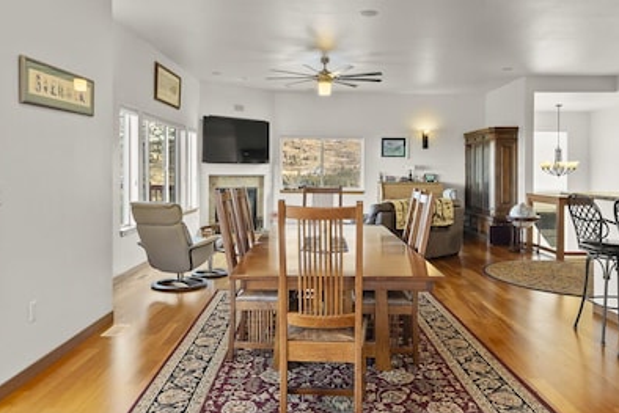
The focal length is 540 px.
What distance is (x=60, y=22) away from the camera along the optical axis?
331 centimetres

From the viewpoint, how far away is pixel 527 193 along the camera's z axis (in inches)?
343

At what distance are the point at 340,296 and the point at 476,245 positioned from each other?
704cm

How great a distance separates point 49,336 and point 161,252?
194cm

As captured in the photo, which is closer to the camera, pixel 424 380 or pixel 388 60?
pixel 424 380

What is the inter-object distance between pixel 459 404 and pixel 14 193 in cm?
265

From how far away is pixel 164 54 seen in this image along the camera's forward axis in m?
7.07

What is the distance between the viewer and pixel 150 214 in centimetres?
495

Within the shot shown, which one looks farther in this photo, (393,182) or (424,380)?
(393,182)

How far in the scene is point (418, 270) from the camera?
286 cm

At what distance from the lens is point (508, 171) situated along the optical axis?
8991 millimetres

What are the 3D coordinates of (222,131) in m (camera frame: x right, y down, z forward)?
(-1.55, -1.34, 9.37)

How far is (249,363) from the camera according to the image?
3449mm

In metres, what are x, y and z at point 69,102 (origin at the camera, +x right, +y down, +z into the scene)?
(-1.60, -0.69, 3.45)

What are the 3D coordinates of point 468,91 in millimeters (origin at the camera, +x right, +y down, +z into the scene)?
(3005, -2197, 10486)

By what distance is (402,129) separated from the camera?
426 inches

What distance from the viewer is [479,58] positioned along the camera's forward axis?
7430 millimetres

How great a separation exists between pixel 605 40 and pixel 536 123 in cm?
573

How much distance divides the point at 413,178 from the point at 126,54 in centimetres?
647

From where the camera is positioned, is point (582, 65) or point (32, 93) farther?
point (582, 65)

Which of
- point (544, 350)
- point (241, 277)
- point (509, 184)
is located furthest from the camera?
point (509, 184)

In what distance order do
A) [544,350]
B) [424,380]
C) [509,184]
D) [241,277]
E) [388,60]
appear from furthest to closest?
[509,184]
[388,60]
[544,350]
[424,380]
[241,277]

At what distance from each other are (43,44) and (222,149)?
626cm
